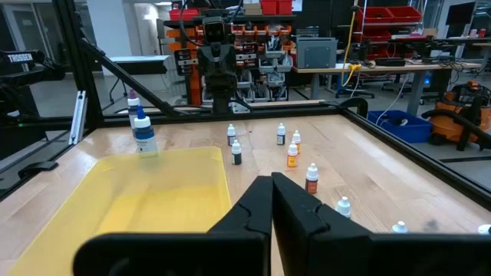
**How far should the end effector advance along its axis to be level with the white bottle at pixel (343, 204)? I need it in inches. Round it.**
About 6 in.

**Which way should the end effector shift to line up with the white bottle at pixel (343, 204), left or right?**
Right.

